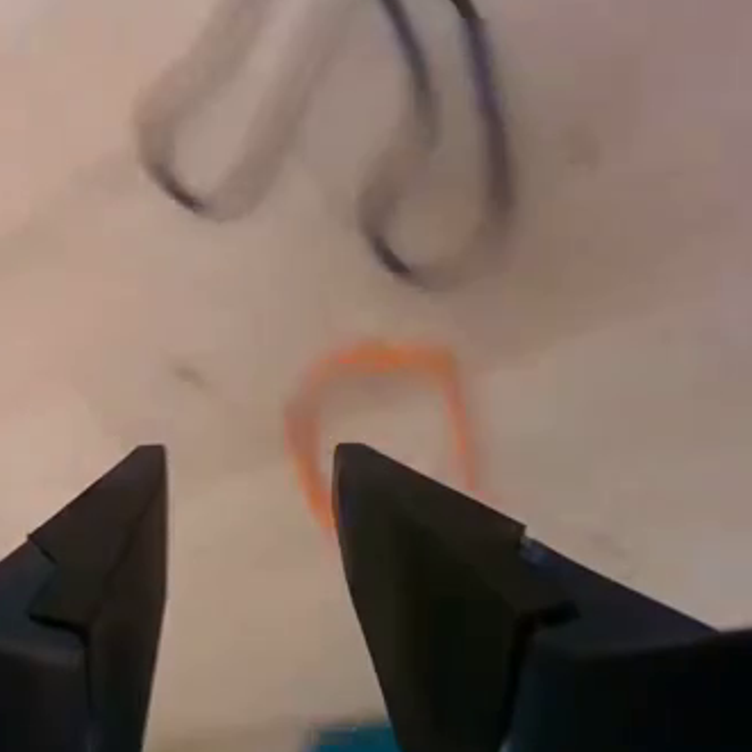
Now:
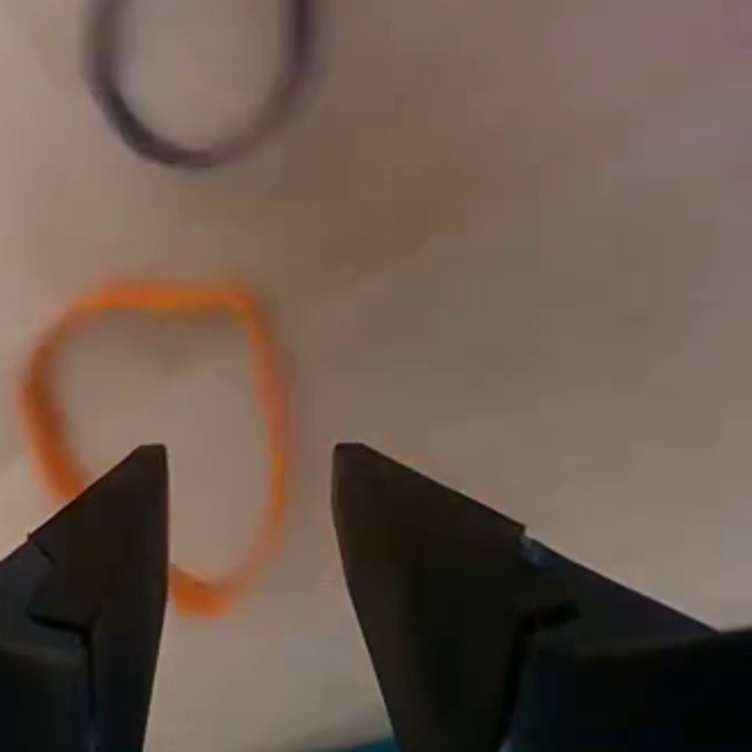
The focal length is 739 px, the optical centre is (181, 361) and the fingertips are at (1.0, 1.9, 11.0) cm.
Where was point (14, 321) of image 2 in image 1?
[290, 368]
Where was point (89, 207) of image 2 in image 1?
[350, 299]
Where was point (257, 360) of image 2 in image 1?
[451, 402]
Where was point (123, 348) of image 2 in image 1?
[361, 390]
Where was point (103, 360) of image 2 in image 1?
[347, 397]
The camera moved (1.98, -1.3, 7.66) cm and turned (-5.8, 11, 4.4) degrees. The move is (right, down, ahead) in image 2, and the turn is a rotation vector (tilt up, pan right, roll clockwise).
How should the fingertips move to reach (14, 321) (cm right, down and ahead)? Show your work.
Same point in image 1: (290, 368)
Lens distortion: small
With the camera's turn undone = (290, 368) rotated by (5.8, -11, -4.4) degrees = (145, 290)
Parallax in x = 145 − 14 = 131 px
Pixels from centre = 145 − 181 = -36 px
Depth = (focal length × move right − pixels from centre × move ahead) / parallax = (739 × 1.98 − (-36) × 7.66) / 131 = (1463.22 − (-275.76)) / 131 = 1738.98 / 131 = 13.3 cm
Right of the camera = (x − centre x) × depth / focal length = (14 − 181) × 13.3 / 739 = -3.0 cm
Down from the camera = (y − centre y) × depth / focal length = (321 − 361) × 13.3 / 739 = -0.7 cm
From the fingertips = (right, down, depth) − fingertips = (-3.0, -0.7, 13.3) − (1.0, 1.9, 11.0) = (-4.0, -2.6, 2.3) cm
If I closed now, would that point be between the fingertips? no
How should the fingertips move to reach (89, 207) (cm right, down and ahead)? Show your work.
Same point in image 1: (350, 299)
Lens distortion: small
With the camera's turn undone = (350, 299) rotated by (5.8, -11, -4.4) degrees = (199, 218)
Parallax in x = 199 − 89 = 110 px
Pixels from centre = 199 − 181 = 18 px
Depth = (focal length × move right − pixels from centre × move ahead) / parallax = (739 × 1.98 − 18 × 7.66) / 110 = (1463.22 − 137.88) / 110 = 1325.34 / 110 = 12.0 cm
Right of the camera = (x − centre x) × depth / focal length = (89 − 181) × 12.0 / 739 = -1.5 cm
Down from the camera = (y − centre y) × depth / focal length = (207 − 361) × 12.0 / 739 = -2.5 cm
From the fingertips = (right, down, depth) − fingertips = (-1.5, -2.5, 12.0) − (1.0, 1.9, 11.0) = (-2.5, -4.4, 1.0) cm
If I closed now, would that point be between the fingertips? no
